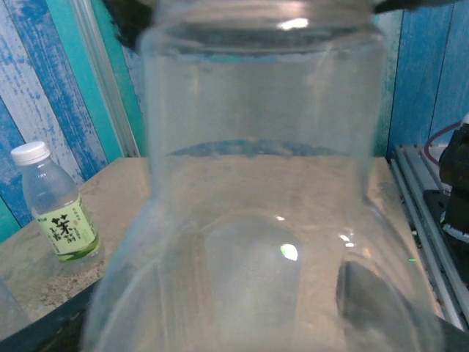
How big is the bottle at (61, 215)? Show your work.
Physical span ≈ 19.9 cm
Edges: (25, 143), (87, 267)
Span in the image = sqrt((87 - 25)^2 + (267 - 143)^2) = 139 px
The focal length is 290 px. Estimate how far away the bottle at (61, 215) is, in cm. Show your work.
Distance = focal length * physical span / span in the image = 290 * 19.9 / 139 = 41.5 cm
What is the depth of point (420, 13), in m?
0.534
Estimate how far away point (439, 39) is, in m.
0.549
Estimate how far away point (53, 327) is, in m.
0.058
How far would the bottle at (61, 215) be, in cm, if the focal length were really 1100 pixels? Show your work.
Distance = focal length * physical span / span in the image = 1100 * 19.9 / 139 = 157.5 cm
